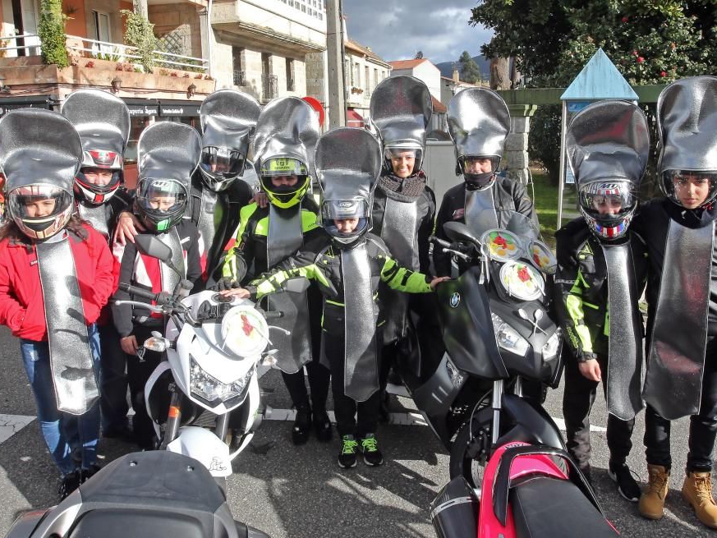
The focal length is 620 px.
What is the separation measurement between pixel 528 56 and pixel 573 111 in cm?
468

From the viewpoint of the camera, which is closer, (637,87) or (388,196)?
(388,196)

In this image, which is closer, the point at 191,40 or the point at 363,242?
the point at 363,242

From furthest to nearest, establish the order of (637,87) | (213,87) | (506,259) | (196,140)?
(213,87)
(637,87)
(196,140)
(506,259)

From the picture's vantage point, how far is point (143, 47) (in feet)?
53.9

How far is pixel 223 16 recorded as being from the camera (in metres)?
21.8

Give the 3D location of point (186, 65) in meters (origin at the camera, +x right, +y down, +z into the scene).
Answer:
(-5.01, -5.95, 18.22)

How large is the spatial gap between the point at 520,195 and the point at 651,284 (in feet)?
3.68

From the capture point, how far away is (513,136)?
998cm

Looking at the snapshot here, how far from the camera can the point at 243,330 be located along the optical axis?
2.73 meters

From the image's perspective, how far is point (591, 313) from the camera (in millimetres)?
3104

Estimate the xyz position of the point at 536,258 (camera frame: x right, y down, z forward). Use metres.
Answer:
(0.83, -0.05, 2.91)

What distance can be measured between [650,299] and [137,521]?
8.36ft

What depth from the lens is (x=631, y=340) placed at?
3.03 m

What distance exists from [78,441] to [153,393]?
64cm

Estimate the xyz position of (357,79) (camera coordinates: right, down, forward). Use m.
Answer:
(-0.05, -12.78, 41.94)

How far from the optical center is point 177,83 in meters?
17.7

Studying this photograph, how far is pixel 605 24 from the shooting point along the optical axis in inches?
413

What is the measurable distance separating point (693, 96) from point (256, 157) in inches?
99.9

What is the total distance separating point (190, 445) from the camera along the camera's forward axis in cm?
265

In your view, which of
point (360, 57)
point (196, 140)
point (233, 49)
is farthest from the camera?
point (360, 57)

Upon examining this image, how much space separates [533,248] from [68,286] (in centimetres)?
229

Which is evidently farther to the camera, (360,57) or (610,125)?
(360,57)
